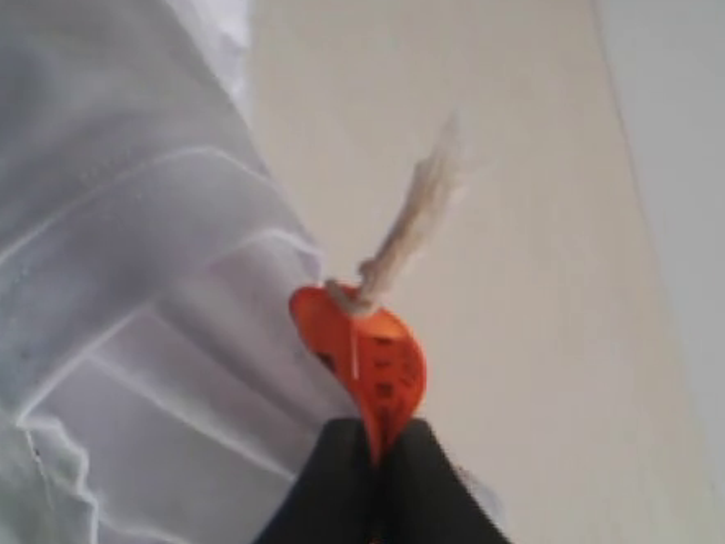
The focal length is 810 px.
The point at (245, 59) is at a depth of 13.9 in.
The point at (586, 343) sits 19.0 in from the camera.
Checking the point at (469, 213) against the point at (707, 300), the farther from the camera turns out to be the point at (707, 300).
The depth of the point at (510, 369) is 17.6 in.
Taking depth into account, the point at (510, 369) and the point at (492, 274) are 2.1 in apart.
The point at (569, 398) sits 18.6 in from the camera.
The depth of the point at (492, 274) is 17.2 in.
